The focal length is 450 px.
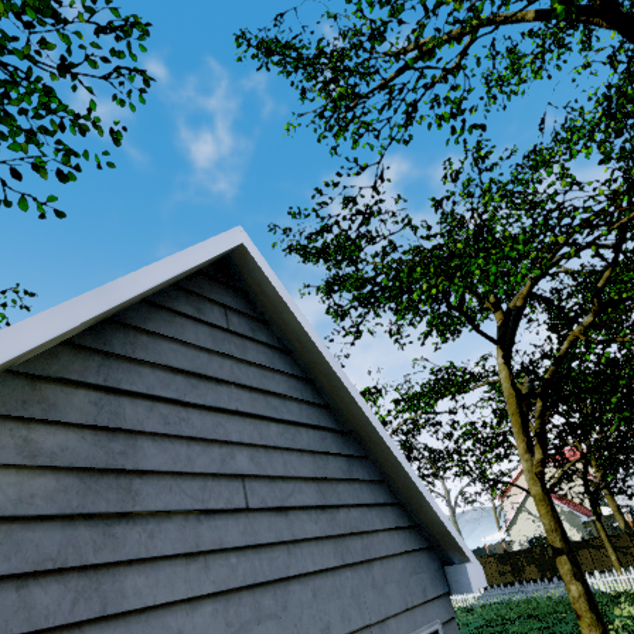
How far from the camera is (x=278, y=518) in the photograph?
3388mm

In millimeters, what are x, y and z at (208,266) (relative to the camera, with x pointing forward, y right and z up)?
(4106, -959, 422)

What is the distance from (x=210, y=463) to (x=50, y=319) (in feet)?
4.62

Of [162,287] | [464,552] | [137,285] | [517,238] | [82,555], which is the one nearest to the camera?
[82,555]

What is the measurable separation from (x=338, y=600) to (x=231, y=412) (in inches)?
69.9

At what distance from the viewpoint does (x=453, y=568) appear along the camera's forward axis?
194 inches

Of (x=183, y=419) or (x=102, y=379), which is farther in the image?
(x=183, y=419)

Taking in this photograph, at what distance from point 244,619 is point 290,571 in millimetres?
554

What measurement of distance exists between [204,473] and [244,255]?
6.56 ft

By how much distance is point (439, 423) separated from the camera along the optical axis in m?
30.8

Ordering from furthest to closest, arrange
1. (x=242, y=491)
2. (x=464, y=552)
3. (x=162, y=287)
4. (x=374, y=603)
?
(x=464, y=552)
(x=374, y=603)
(x=162, y=287)
(x=242, y=491)

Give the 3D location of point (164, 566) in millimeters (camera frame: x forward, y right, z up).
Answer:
(2531, -892, -1472)

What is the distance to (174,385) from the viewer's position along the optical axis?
3.20 meters

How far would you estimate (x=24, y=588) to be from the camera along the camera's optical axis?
1.99 m

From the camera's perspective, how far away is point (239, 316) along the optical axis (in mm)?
4150

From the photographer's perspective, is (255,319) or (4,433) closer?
(4,433)

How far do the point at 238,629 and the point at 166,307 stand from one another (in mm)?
2278

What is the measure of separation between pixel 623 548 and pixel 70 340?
38.7 meters

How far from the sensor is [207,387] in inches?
135

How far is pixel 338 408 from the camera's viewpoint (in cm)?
464

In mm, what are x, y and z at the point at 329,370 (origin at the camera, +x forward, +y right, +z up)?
(4466, 122, -548)

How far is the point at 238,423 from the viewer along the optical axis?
3.52m

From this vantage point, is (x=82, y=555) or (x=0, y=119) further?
(x=82, y=555)
